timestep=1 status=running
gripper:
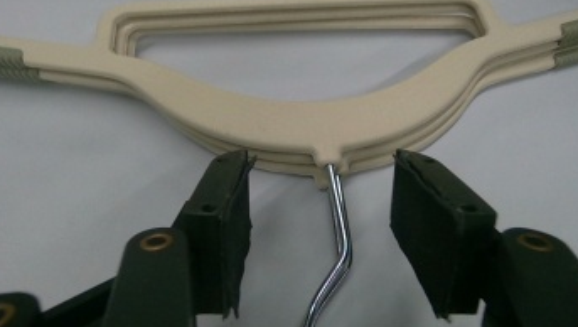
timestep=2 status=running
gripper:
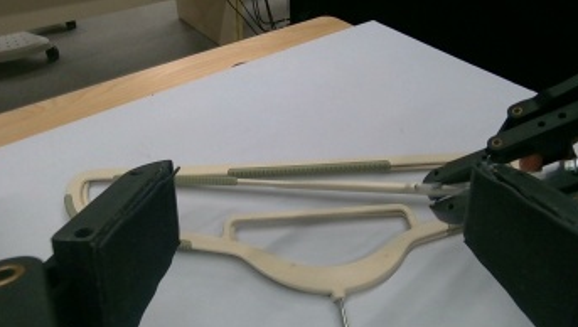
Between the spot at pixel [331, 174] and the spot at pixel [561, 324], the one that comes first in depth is the spot at pixel [561, 324].
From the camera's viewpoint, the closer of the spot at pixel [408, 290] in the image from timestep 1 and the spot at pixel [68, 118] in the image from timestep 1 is the spot at pixel [408, 290] in the image from timestep 1.
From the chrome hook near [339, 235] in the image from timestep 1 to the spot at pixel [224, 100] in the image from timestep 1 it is 6.0 centimeters.
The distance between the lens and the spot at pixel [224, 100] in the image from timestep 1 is 12.6 centimeters.
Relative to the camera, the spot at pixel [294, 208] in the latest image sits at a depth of 31.1 centimeters.
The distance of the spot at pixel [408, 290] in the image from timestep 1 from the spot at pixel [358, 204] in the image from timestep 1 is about 3.0 centimeters.
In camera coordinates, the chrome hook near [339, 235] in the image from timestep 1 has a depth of 11.7 centimeters.
